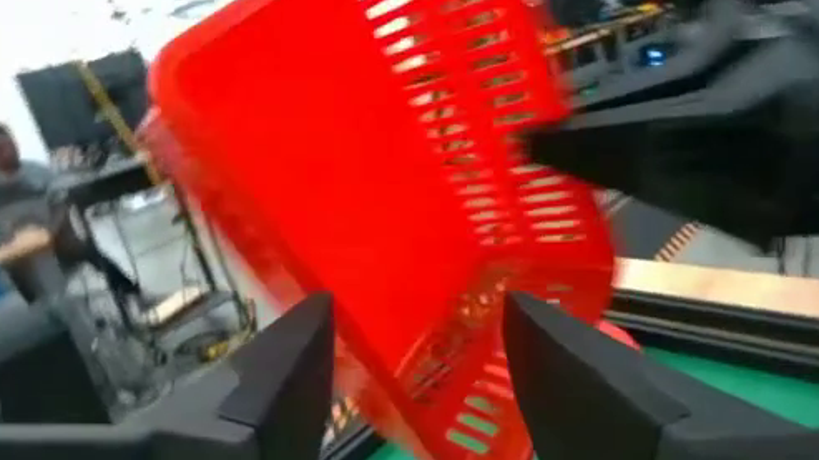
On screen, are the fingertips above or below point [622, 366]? above
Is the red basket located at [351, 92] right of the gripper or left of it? left
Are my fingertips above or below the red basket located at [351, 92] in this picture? below
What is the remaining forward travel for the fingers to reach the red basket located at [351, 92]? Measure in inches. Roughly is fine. around 3 in
